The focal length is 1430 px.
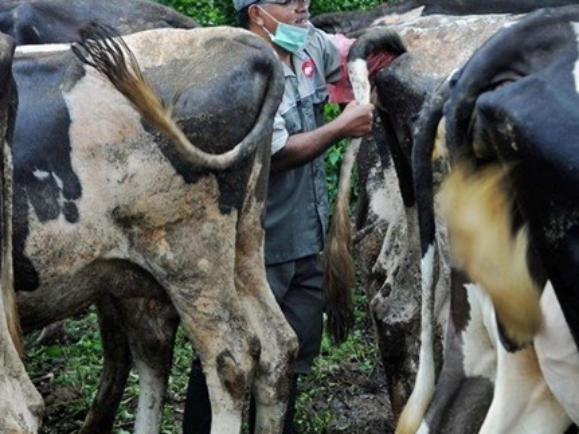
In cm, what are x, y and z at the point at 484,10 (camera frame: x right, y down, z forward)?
(110, -117, 805)

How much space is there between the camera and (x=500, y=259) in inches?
143

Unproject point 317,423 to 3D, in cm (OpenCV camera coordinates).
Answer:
(15, 108, 746)

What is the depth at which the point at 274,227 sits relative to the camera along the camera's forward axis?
262 inches

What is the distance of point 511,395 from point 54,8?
15.3 feet

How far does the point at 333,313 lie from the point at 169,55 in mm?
1457

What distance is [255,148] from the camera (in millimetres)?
6031

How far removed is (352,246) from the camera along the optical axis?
710 cm

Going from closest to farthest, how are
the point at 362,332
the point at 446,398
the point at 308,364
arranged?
the point at 446,398 → the point at 308,364 → the point at 362,332

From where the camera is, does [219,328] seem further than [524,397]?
Yes

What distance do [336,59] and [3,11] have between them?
6.90 feet

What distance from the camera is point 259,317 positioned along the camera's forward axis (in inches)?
252

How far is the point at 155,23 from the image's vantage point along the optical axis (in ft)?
25.9

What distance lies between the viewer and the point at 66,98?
5.80 meters

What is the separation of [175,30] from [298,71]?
2.20 feet

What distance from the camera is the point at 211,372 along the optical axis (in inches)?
242

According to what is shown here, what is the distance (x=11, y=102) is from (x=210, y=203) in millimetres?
1037

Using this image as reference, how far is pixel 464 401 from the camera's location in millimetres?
4592

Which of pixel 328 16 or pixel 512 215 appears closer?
pixel 512 215

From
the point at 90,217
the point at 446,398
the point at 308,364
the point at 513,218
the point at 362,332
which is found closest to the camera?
the point at 513,218

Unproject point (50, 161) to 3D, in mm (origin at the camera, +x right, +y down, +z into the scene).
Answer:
(-952, -219, 5714)

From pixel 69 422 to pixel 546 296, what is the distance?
13.0 ft
